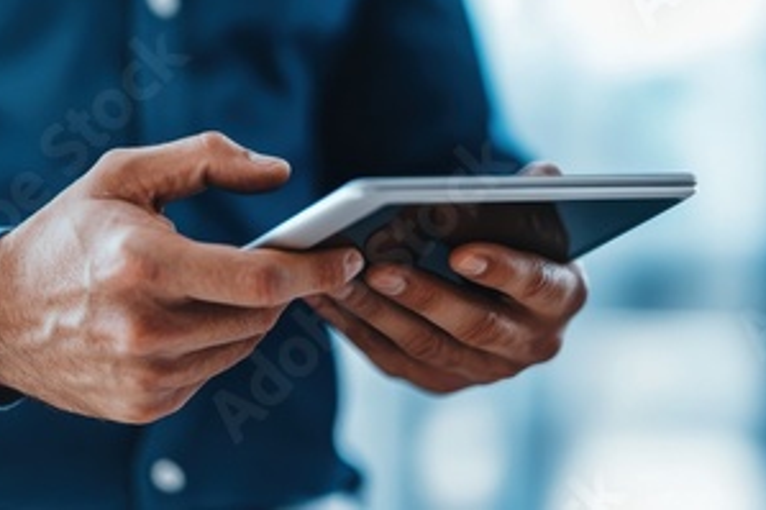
the tablet @ (475,216) distance from viewpoint	0.876 m.
